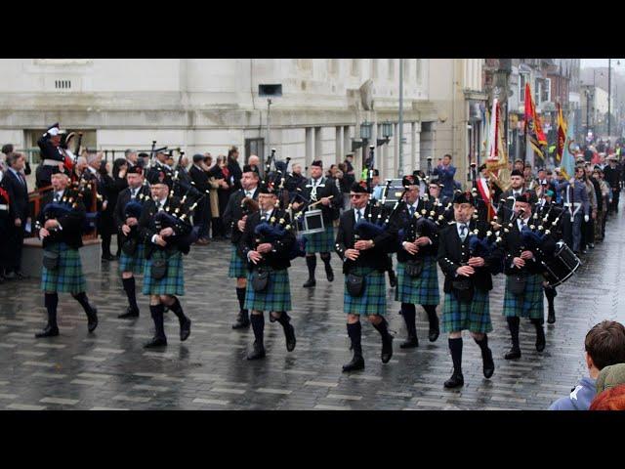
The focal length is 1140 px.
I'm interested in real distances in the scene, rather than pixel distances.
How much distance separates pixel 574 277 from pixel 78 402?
9733 millimetres

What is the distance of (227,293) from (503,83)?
3130 centimetres

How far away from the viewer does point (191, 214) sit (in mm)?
11211

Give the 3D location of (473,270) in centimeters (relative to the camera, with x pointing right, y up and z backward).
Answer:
(132, -29, -938)

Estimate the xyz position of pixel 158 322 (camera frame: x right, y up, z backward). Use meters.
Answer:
(-1.45, -0.83, -10.77)

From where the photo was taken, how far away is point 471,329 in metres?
9.45

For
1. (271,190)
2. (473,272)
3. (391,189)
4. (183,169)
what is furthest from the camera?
(183,169)

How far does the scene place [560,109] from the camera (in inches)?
1026

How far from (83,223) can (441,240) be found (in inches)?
147

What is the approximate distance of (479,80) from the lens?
53.6 metres

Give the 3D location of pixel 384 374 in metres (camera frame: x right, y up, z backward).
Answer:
(0.61, -1.20, -9.78)

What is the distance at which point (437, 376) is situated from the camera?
972cm

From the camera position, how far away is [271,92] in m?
21.7

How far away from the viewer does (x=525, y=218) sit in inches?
444

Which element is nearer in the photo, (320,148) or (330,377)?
(330,377)

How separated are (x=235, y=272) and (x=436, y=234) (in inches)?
89.2

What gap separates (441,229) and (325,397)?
2.56 metres

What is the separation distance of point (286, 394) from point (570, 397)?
197 inches

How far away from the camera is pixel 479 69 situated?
5359 centimetres

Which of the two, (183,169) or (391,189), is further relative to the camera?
(183,169)

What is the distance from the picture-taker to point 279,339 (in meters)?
11.3

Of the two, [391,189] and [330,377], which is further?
[391,189]

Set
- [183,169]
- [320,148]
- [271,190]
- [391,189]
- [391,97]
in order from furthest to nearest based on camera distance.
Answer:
[391,97]
[320,148]
[183,169]
[391,189]
[271,190]
